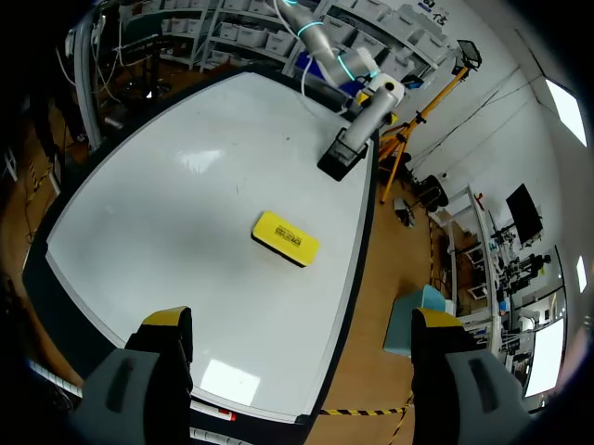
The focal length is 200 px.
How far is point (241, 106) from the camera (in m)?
0.463
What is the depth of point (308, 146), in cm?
48.8
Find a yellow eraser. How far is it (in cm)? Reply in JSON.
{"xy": [273, 231], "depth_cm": 31.0}
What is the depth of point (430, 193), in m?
1.480
